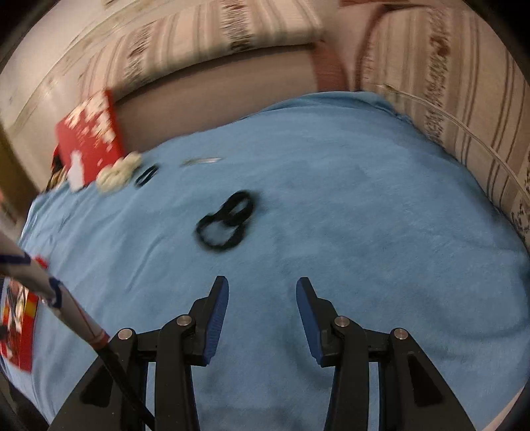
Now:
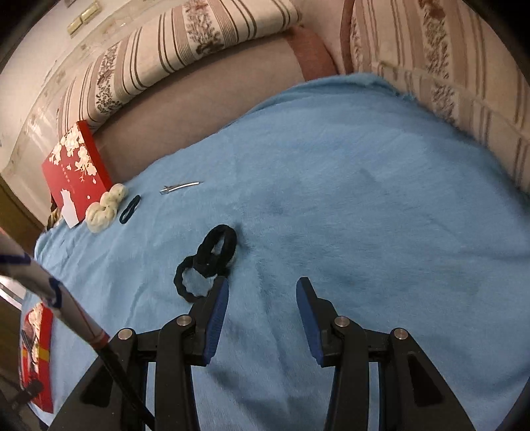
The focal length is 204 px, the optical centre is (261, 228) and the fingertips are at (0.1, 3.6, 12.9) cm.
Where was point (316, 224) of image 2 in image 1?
[321, 204]
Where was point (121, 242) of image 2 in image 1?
[137, 202]
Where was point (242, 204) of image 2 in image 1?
[261, 177]
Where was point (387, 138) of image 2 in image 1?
[384, 147]
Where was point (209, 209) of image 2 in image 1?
[230, 179]
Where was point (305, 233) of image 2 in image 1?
[311, 210]
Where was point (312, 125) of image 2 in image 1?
[324, 127]
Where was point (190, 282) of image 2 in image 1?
[208, 235]
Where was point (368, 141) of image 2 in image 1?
[369, 147]
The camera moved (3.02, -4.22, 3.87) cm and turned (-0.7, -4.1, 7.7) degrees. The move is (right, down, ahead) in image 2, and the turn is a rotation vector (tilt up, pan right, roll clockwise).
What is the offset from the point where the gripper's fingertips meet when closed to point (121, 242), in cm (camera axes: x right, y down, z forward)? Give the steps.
Same point in image 1: (137, 202)
Lens distortion: too large to triangulate
Depth by eye ≈ 26.5 cm
Right of the camera ≈ -22.0 cm
Down from the camera ≈ 2.1 cm
From the fingertips = (right, down, depth) − fingertips = (-22.0, 2.1, 26.5) − (0.1, 3.6, 12.9) = (-22.1, -1.5, 13.6) cm
Between the fingers? no
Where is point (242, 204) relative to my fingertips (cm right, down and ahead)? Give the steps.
Same point in image 1: (261, 177)
Lens distortion: small
Without the rotation = (261, 177) rotated by (0.7, 4.1, -7.7) degrees = (269, 174)
Parallax in y = 174 − 204 = -30 px
Pixels from centre = 174 − 228 = -54 px
Depth = (focal length × move down − pixels from centre × move ahead) / parallax = (204 × (-4.22) − (-54) × 3.87) / (-30) = (-860.88 − (-208.98)) / (-30) = -651.9 / (-30) = 21.7 cm
Right of the camera = (x − centre x) × depth / focal length = (242 − 261) × 21.7 / 204 = -2.0 cm
Down from the camera = (y − centre y) × depth / focal length = (204 − 228) × 21.7 / 204 = -2.6 cm
From the fingertips = (right, down, depth) − fingertips = (-2.0, -2.6, 21.7) − (0.1, 3.6, 12.9) = (-2.1, -6.2, 8.8) cm
Between the fingers? no
